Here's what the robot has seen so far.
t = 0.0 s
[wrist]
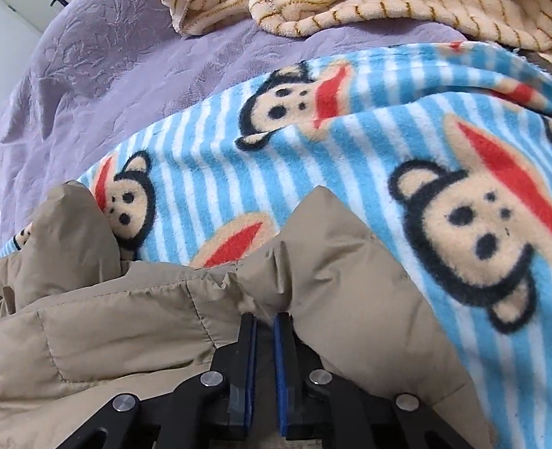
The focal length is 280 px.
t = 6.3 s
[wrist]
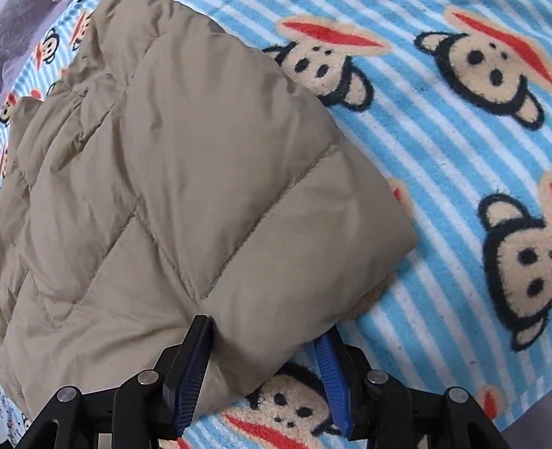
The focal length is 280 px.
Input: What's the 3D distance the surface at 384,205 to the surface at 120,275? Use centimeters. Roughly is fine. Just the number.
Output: 14
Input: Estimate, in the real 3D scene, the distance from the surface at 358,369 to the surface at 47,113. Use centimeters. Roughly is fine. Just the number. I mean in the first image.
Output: 51
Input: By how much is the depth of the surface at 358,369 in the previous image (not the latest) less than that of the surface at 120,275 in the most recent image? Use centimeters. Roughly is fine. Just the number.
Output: 6
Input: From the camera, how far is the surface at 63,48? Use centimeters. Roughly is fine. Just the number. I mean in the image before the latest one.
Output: 25
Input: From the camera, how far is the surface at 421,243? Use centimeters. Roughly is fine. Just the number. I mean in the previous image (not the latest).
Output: 10
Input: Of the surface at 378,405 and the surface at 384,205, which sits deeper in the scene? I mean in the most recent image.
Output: surface at 384,205
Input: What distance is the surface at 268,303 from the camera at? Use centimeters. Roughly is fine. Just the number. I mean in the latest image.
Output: 10
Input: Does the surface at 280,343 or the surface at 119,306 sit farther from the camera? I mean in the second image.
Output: surface at 119,306
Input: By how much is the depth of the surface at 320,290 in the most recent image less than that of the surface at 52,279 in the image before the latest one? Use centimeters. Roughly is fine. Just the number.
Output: 3
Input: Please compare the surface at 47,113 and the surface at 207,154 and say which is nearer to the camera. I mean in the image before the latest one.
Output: surface at 207,154
